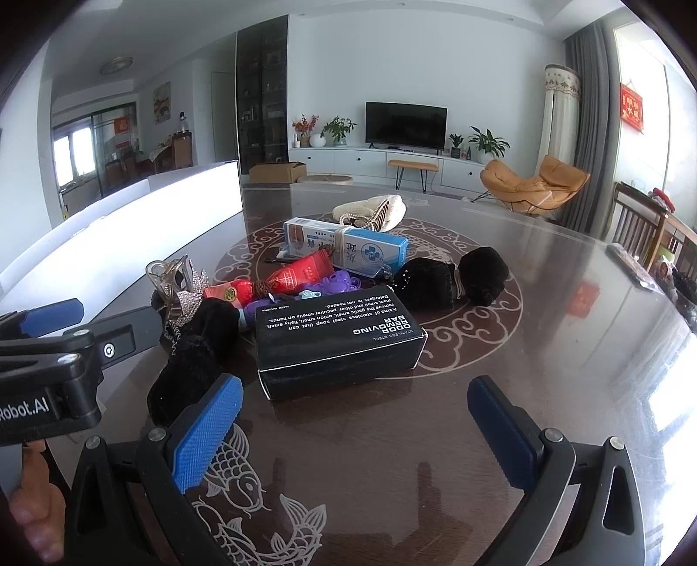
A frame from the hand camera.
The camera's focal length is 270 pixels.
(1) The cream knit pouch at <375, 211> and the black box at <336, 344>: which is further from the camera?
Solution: cream knit pouch
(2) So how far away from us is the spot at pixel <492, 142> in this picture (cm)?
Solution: 212.3
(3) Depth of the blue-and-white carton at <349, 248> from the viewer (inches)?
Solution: 9.6
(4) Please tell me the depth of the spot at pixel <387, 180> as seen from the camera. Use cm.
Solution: 264.7
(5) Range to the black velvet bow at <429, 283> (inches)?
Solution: 7.9
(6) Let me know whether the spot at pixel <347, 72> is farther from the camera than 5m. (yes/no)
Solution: No.
